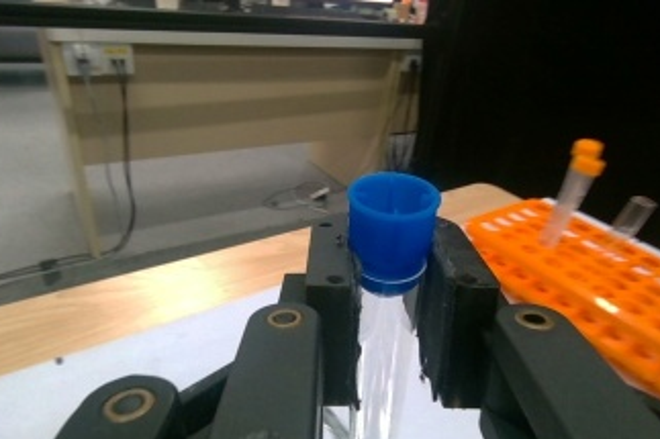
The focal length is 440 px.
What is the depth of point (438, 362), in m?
0.084
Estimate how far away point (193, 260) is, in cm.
43.4
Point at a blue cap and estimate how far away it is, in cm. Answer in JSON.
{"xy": [395, 199], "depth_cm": 9.9}
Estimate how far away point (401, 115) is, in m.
1.818
